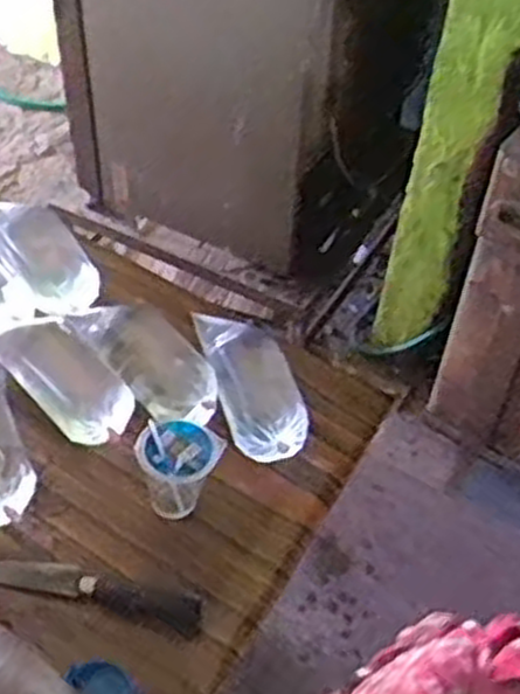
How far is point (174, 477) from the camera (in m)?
0.866
